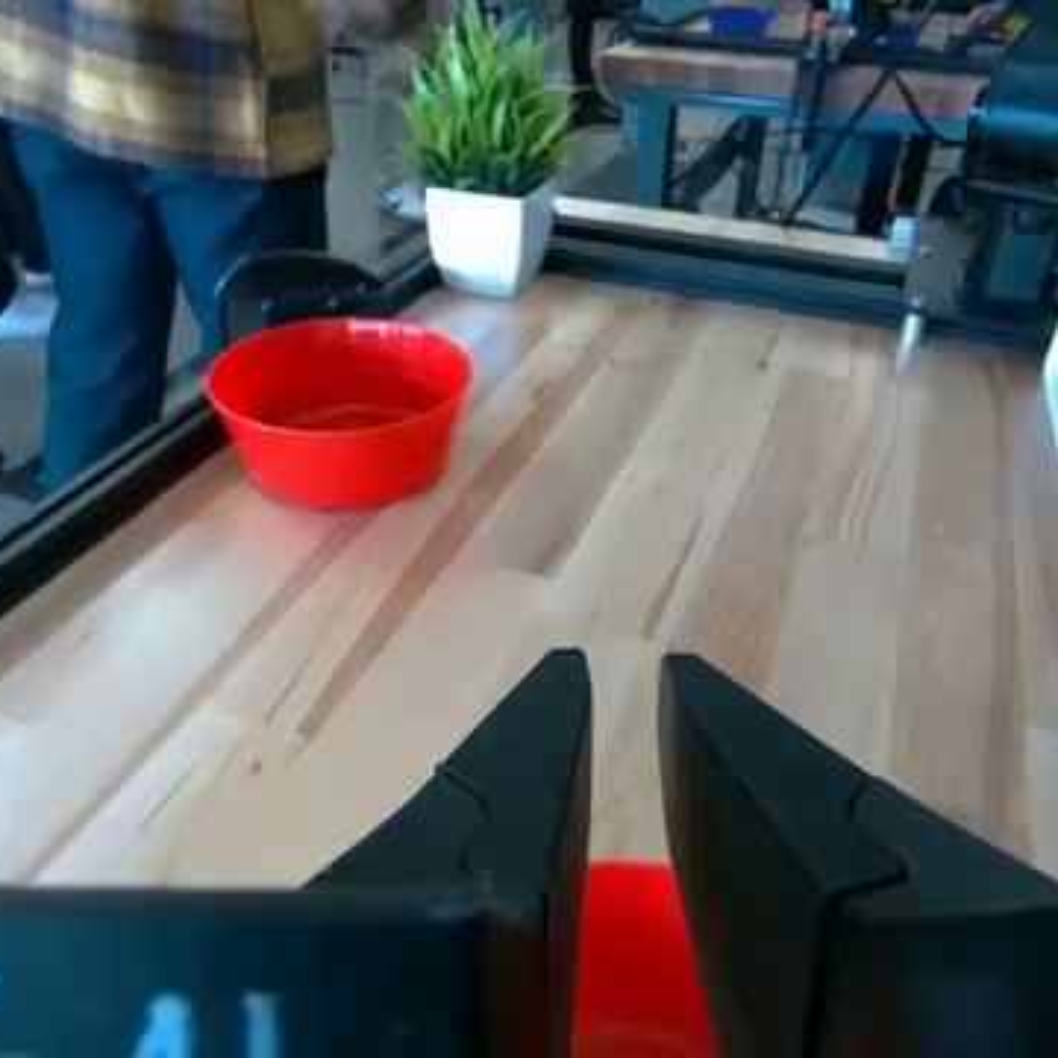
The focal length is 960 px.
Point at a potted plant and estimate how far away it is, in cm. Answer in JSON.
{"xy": [489, 107], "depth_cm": 58.1}
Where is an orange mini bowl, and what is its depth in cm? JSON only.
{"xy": [339, 395], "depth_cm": 49.6}
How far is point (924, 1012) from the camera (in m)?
0.049
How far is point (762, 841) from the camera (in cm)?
7.1
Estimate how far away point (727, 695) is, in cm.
9.2
